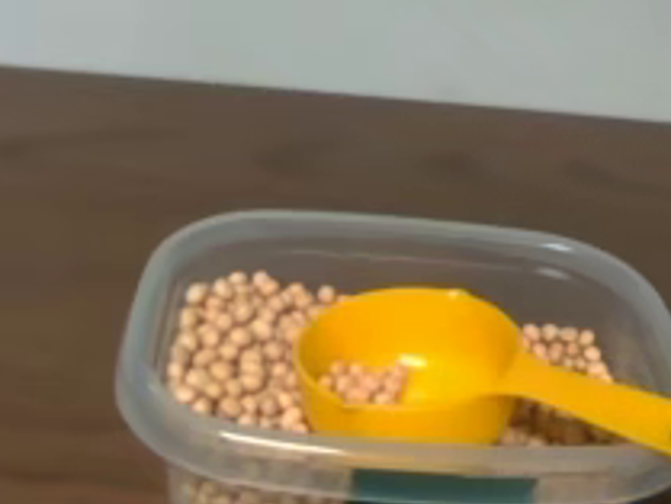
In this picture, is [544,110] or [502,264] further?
[544,110]

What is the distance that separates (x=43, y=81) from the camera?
0.610 metres

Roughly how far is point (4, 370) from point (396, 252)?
151 mm

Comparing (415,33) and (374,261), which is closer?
(374,261)

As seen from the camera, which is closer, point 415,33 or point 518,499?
point 518,499

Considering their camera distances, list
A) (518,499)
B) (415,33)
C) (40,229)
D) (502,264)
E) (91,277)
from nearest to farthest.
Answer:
(518,499), (502,264), (91,277), (40,229), (415,33)

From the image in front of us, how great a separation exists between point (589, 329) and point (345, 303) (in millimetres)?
82

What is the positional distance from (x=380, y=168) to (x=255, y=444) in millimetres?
309

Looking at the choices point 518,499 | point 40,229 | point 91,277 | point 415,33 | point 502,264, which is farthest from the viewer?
point 415,33

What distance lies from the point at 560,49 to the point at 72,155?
0.291 m

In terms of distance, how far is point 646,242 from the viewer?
0.519 m

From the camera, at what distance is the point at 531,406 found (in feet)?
0.982

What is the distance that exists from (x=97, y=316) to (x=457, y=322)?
16.2 cm

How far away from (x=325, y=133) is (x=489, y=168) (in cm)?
9.2

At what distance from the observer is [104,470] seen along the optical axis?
34.3 centimetres

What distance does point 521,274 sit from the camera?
13.67 inches

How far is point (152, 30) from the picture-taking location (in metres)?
0.608

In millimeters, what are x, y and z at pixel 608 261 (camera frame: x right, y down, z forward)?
(91, 3, 342)

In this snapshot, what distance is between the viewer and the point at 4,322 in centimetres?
40.9

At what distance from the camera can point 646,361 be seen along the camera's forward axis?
31.2 cm

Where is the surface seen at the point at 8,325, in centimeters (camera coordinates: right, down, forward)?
(-12.5, 2.8, 40.7)

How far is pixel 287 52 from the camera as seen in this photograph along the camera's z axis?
61.8 centimetres

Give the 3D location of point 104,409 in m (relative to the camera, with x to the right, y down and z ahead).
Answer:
(-0.080, 0.055, 0.370)
